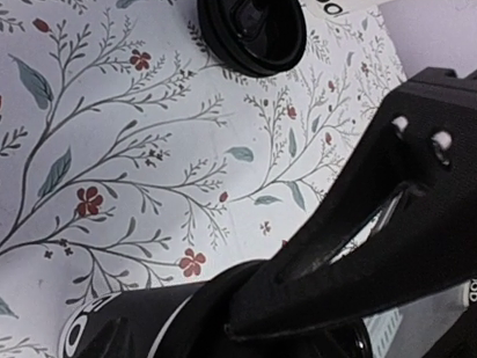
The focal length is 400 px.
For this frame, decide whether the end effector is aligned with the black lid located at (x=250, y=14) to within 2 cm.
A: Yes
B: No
B: No
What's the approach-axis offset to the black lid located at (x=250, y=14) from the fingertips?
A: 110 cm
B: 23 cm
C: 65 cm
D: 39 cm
B: 23 cm
